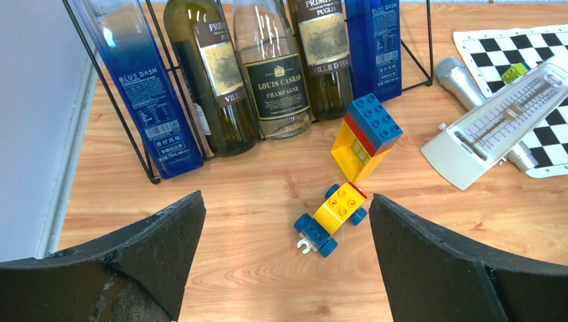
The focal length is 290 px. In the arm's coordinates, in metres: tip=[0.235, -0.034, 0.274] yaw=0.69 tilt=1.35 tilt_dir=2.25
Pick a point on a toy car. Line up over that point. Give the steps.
Toy car: pixel (316, 227)
Going straight down, the gripper lands at: (278, 266)
Offset right in the image: about 0.048 m
Offset up in the image: about 0.044 m
Image right, in the arm's axes = (cos(yaw), sin(yaw)) = (cos(0.69), sin(0.69)) = (0.771, 0.637)
Image up, in the arm's axes = (-sin(yaw), cos(yaw)) = (-0.637, 0.771)
Move = offset right * image right + offset up * image up = 0.048 * (0.771, 0.637) + 0.044 * (-0.637, 0.771) = (0.009, 0.065) m
Goal = tip + move = (0.235, -0.034) + (0.009, 0.065) = (0.244, 0.031) m
Length of the move = sqrt(0.009^2 + 0.065^2) = 0.066 m
Lined up before the move (within 0.02 m)? 0.066 >= 0.02, so no
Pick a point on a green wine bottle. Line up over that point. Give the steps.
Green wine bottle: pixel (194, 18)
Going straight down, the gripper lands at: (278, 266)
Offset right in the image: about -0.109 m
Offset up in the image: about 0.255 m
Image right, in the arm's axes = (cos(yaw), sin(yaw)) = (cos(0.69), sin(0.69)) = (0.771, 0.637)
Image up, in the arm's axes = (-sin(yaw), cos(yaw)) = (-0.637, 0.771)
Move = offset right * image right + offset up * image up = -0.109 * (0.771, 0.637) + 0.255 * (-0.637, 0.771) = (-0.246, 0.127) m
Goal = tip + move = (0.235, -0.034) + (-0.246, 0.127) = (-0.011, 0.093) m
Length of the move = sqrt((-0.246)^2 + 0.127^2) = 0.277 m
Lined up before the move (within 0.02 m)? 0.277 >= 0.02, so no
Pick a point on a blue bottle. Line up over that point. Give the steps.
Blue bottle: pixel (113, 18)
Going straight down, the gripper lands at: (278, 266)
Offset right in the image: about -0.187 m
Offset up in the image: about 0.226 m
Image right, in the arm's axes = (cos(yaw), sin(yaw)) = (cos(0.69), sin(0.69)) = (0.771, 0.637)
Image up, in the arm's axes = (-sin(yaw), cos(yaw)) = (-0.637, 0.771)
Move = offset right * image right + offset up * image up = -0.187 * (0.771, 0.637) + 0.226 * (-0.637, 0.771) = (-0.288, 0.055) m
Goal = tip + move = (0.235, -0.034) + (-0.288, 0.055) = (-0.053, 0.021) m
Length of the move = sqrt((-0.288)^2 + 0.055^2) = 0.293 m
Lined up before the move (within 0.02 m)? 0.293 >= 0.02, so no
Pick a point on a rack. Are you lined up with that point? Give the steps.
Rack: pixel (153, 174)
Going straight down, the gripper lands at: (278, 266)
Offset right in the image: about -0.189 m
Offset up in the image: about 0.123 m
Image right, in the arm's axes = (cos(yaw), sin(yaw)) = (cos(0.69), sin(0.69)) = (0.771, 0.637)
Image up, in the arm's axes = (-sin(yaw), cos(yaw)) = (-0.637, 0.771)
Move = offset right * image right + offset up * image up = -0.189 * (0.771, 0.637) + 0.123 * (-0.637, 0.771) = (-0.224, -0.026) m
Goal = tip + move = (0.235, -0.034) + (-0.224, -0.026) = (0.011, -0.060) m
Length of the move = sqrt((-0.224)^2 + (-0.026)^2) = 0.226 m
Lined up (within 0.02 m)? 0.226 >= 0.02, so no
